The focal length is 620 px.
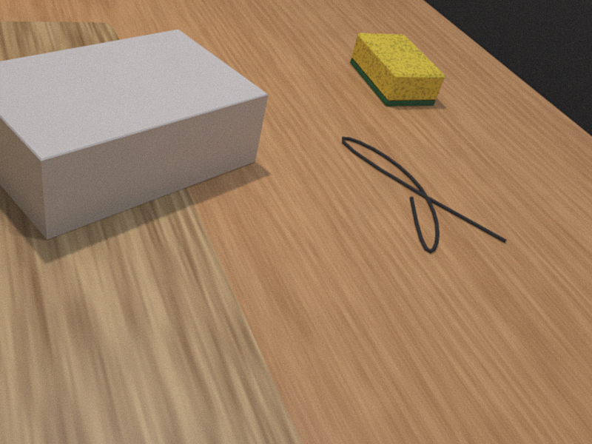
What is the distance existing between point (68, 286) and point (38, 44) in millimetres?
294

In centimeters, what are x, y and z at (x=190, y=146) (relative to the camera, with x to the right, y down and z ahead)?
(-7.1, -5.1, 41.7)

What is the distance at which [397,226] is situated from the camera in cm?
45.7

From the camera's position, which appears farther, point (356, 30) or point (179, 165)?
point (356, 30)

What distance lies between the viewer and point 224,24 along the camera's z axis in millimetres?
660

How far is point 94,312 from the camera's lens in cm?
34.3

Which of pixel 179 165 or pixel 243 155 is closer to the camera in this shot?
pixel 179 165

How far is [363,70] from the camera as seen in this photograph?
625 millimetres

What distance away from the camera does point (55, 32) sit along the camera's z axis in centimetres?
57.2

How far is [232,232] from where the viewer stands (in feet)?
1.36

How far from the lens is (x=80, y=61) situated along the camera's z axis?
425 mm

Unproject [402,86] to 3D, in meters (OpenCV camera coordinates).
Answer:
(0.101, -0.127, 0.584)

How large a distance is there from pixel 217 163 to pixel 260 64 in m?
0.20

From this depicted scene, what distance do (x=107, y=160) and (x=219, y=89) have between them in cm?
10.1

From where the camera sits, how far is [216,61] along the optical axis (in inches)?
18.27

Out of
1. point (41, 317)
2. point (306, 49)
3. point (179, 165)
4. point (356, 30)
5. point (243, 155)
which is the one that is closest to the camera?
point (41, 317)

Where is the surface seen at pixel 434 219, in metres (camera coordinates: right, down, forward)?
(0.105, -0.002, 0.469)

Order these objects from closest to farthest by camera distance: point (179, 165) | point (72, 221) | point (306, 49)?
1. point (72, 221)
2. point (179, 165)
3. point (306, 49)

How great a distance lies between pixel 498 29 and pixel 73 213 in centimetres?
255.7

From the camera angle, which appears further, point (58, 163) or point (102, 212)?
point (102, 212)

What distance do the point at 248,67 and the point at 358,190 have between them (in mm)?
195

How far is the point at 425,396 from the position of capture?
1.135 ft

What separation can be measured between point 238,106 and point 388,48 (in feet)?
0.81
